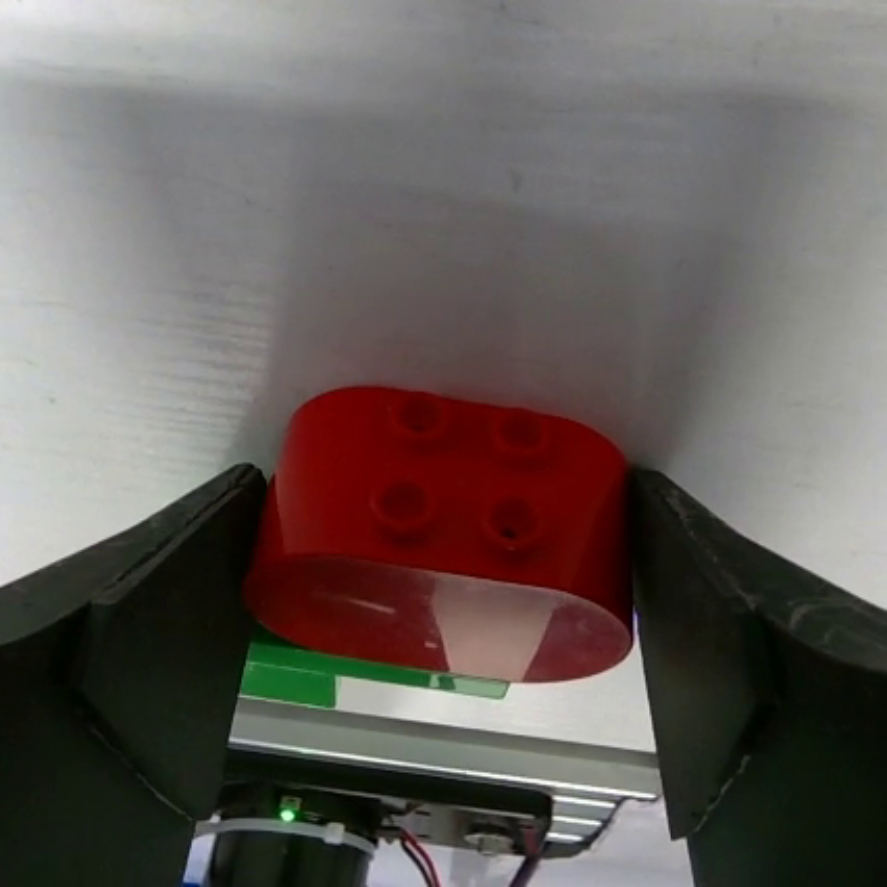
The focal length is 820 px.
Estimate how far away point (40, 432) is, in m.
0.161
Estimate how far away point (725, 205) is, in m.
0.102
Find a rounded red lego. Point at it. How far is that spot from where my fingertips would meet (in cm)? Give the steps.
Where the fingertips would meet: pixel (446, 487), depth ~ 14.9 cm
Rounded red lego: pixel (442, 534), depth ~ 11.9 cm
Ahead = object depth - fingertip depth = 11.9 - 14.9 = -3.0 cm
Right of the fingertips ~ 0.0 cm
Down from the fingertips ~ 0.3 cm
Total distance = sqrt(ahead**2 + right**2 + down**2) = sqrt((-3.0)**2 + 0.0**2 + 0.3**2) = 3.0 cm
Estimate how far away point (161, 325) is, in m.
0.132
